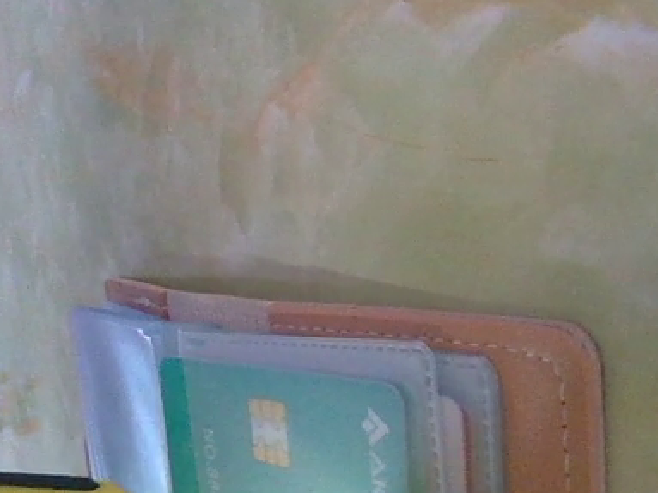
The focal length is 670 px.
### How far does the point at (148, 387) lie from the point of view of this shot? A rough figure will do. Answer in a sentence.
It's about 149 millimeters away.

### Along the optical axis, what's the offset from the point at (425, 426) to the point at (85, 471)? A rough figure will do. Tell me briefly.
177 millimeters farther.

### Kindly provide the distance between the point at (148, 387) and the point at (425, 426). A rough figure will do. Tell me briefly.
About 80 millimeters, straight-line.

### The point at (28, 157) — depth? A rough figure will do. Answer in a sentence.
It's about 258 millimeters away.

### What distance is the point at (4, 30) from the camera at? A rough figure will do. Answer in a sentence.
Its depth is about 260 millimeters.

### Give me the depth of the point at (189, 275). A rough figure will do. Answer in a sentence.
The depth is 159 millimeters.

